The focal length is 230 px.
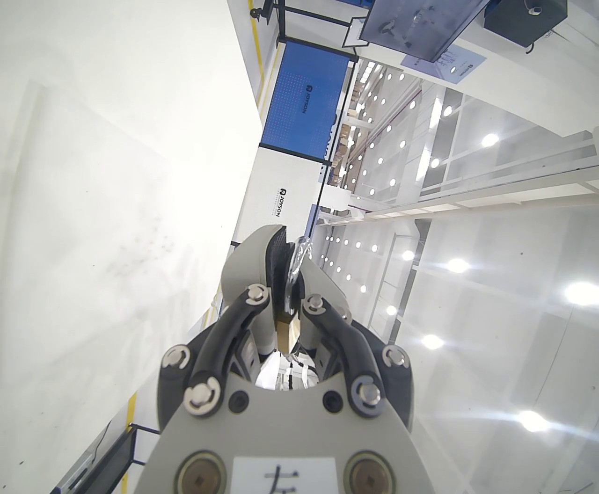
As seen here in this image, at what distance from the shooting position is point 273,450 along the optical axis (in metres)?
0.051

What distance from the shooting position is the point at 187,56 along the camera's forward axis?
9.13 inches

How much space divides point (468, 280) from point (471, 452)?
252.5 cm

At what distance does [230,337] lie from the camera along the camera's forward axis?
7.8 cm

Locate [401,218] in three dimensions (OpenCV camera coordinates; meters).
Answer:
(2.479, -0.658, 4.989)

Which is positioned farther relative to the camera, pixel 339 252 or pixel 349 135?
pixel 339 252

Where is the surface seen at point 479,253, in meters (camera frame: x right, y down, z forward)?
(2.975, 0.092, 3.400)

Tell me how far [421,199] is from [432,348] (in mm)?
2778

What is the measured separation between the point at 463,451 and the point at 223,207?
15.870 feet

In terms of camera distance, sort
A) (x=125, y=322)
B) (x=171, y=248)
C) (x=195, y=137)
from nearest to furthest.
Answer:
(x=125, y=322), (x=195, y=137), (x=171, y=248)

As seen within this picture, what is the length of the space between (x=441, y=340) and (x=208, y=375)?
184.51 inches

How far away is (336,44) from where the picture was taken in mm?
2715

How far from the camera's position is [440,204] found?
3.764m

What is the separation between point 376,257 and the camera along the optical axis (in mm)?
5498

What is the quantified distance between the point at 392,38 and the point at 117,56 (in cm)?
280.5

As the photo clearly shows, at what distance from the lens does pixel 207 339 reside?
7.7 cm

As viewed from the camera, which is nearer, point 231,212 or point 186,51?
point 186,51

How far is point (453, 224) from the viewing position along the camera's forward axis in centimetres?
390.9

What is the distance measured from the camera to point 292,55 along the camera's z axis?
278.6cm

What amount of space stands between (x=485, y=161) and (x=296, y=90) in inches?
123.46

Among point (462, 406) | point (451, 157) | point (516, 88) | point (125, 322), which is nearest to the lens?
point (125, 322)

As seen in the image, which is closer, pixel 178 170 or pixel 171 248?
pixel 178 170

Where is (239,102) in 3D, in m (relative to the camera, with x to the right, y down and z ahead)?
(-0.098, -0.279, 0.421)
